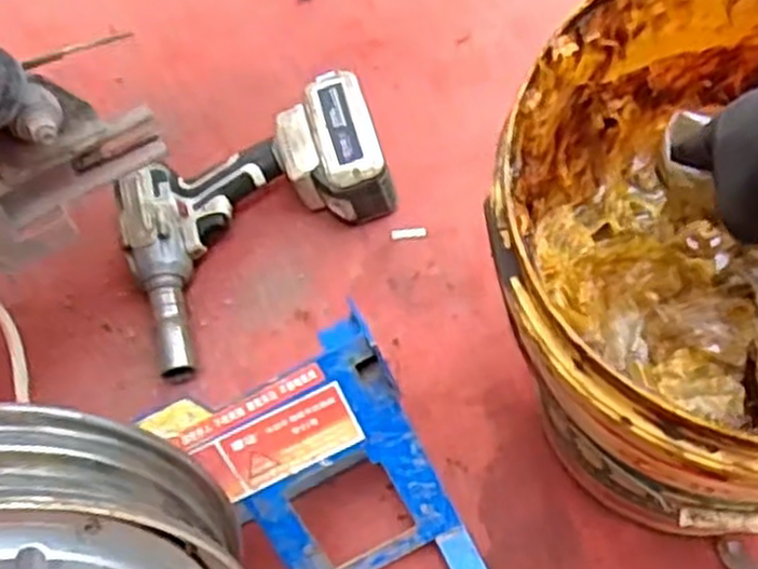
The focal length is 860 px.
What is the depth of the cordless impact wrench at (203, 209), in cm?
75.7
